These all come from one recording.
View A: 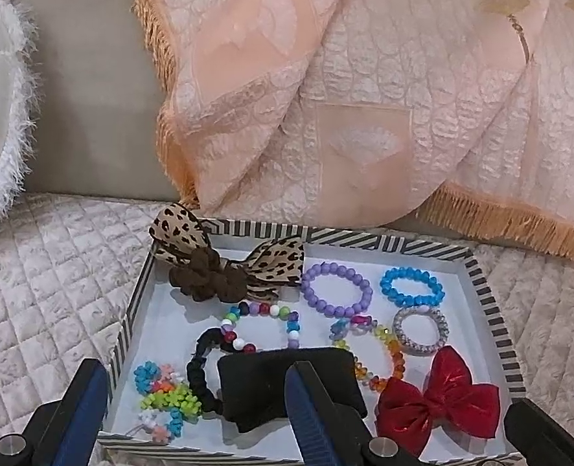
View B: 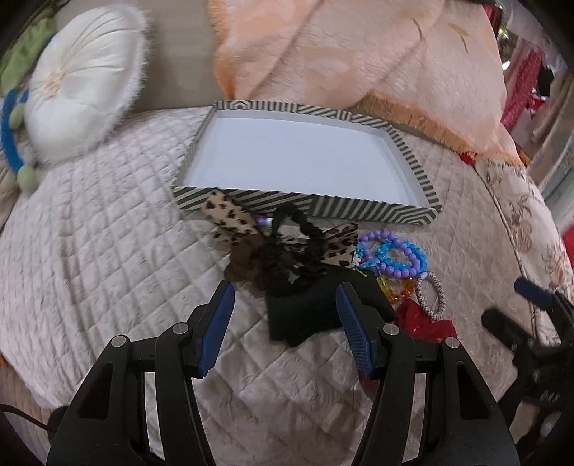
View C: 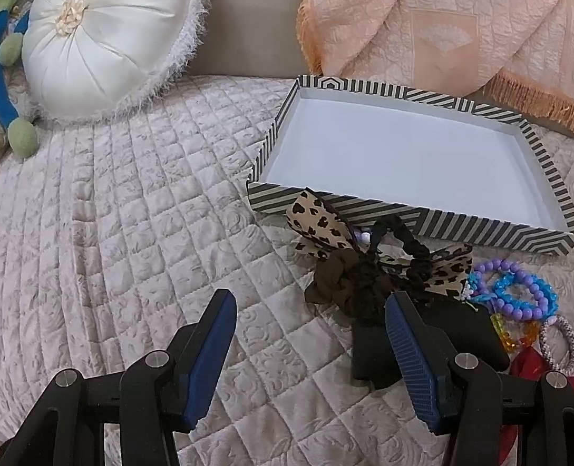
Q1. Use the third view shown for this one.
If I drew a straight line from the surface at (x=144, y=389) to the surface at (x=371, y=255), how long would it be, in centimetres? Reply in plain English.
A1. That's roughly 18.3 cm.

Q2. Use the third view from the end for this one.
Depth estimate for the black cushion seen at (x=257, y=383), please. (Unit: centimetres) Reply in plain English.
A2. Its depth is about 24.8 cm.

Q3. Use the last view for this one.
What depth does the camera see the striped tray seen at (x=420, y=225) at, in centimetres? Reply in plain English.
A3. Depth: 25.8 cm.

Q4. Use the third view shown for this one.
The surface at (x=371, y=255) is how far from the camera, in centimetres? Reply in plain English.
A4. Roughly 22.2 cm.

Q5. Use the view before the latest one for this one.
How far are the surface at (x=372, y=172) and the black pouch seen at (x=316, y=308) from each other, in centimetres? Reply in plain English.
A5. ~23.8 cm

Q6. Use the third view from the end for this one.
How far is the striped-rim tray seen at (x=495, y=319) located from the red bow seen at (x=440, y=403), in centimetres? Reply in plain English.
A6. Estimated: 11.6 cm.

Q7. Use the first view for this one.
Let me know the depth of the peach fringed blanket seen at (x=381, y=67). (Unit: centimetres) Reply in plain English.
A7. Estimated at 38.2 cm.

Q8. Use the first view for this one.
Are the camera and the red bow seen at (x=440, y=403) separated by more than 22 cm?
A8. yes

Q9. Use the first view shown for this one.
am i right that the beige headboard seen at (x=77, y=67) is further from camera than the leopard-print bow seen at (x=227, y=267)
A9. yes

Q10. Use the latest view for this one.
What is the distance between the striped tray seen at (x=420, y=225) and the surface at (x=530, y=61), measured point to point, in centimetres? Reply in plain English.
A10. That's roughly 34.7 cm.

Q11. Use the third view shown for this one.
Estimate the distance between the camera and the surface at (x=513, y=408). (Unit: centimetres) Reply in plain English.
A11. Maybe 5.8 cm.

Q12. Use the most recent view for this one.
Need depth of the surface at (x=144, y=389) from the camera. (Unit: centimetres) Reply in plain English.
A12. The surface at (x=144, y=389) sits about 6.7 cm away.

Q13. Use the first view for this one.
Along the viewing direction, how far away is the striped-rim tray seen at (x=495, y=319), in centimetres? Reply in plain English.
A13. Approximately 34.2 cm.

